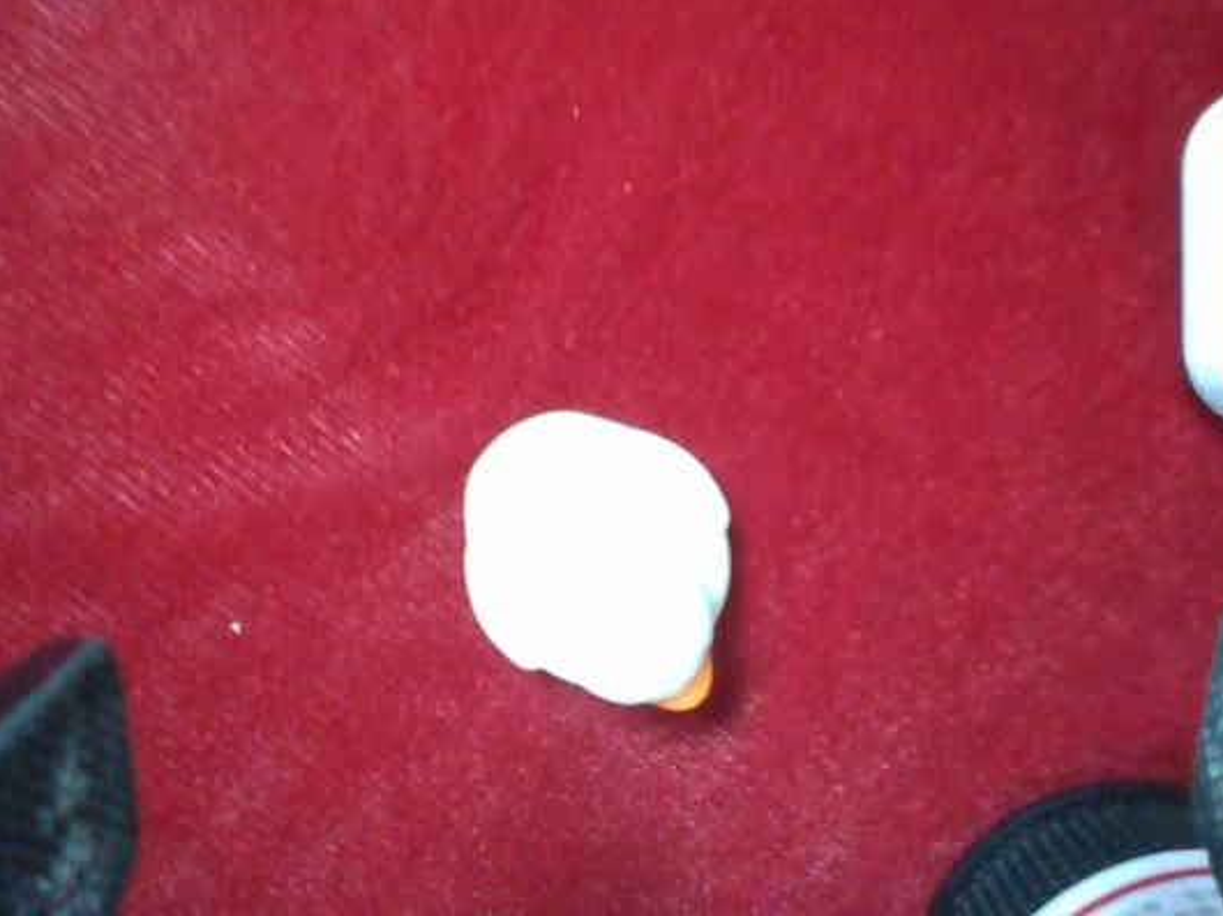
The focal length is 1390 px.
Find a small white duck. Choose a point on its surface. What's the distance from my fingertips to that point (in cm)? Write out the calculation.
Where the fingertips would meet: pixel (672, 725), depth ≈ 12.0 cm
Small white duck: pixel (594, 587), depth ≈ 22.2 cm
Ahead = object depth - fingertip depth = 22.2 - 12.0 = 10.2 cm
Right of the fingertips ≈ -0.8 cm
Down from the fingertips ≈ 0.4 cm
Straight-line distance = sqrt(ahead^2 + right^2 + down^2) = sqrt(10.2^2 + (-0.8)^2 + 0.4^2) = 10.2 cm
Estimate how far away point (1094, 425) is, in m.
0.26
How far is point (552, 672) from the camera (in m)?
0.24
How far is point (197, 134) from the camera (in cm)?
25.2
